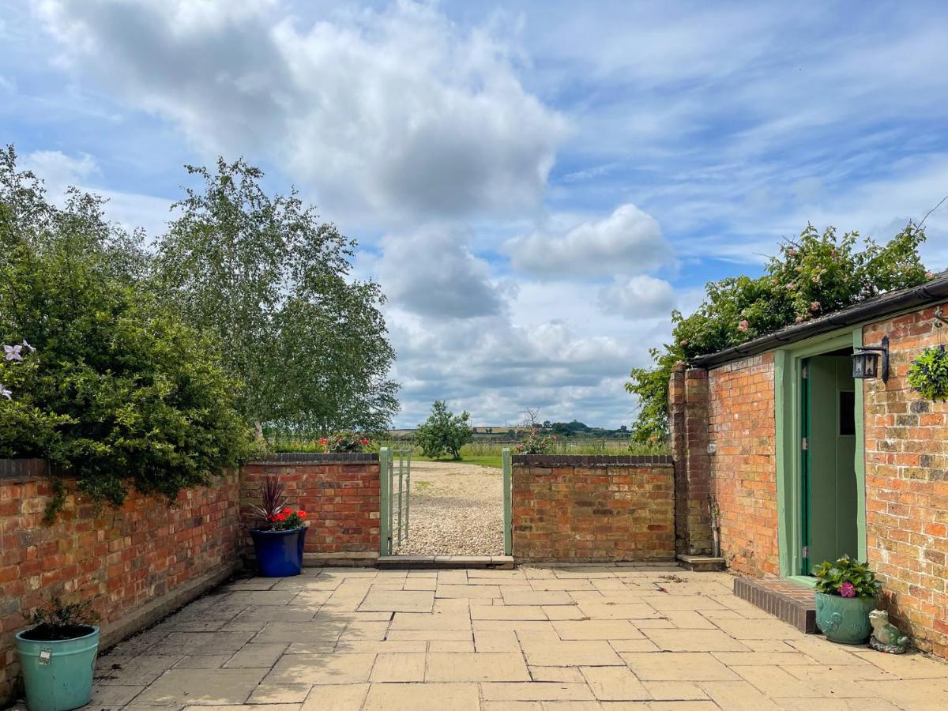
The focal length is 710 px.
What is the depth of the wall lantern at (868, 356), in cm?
482.0
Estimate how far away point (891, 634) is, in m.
4.461
